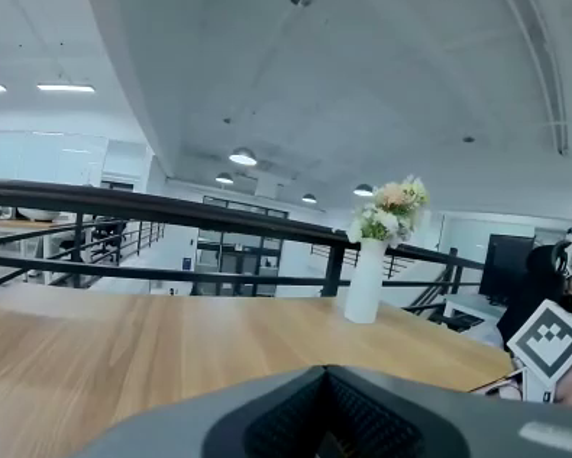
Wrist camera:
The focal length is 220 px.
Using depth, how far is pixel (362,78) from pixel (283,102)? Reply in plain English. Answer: Best guess: 1.45 m.
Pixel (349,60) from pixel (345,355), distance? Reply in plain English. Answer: About 3.51 m apart.
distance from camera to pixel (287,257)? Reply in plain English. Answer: 7.32 m.
